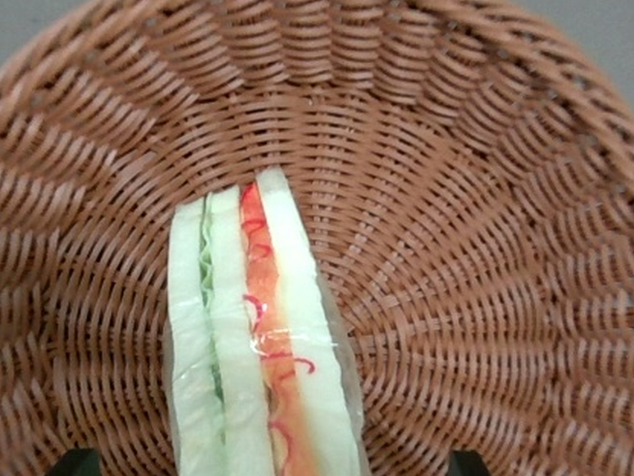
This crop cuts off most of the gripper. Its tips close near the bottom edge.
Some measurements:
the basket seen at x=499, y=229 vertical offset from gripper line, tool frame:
55mm up
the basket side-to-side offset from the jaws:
87mm to the right
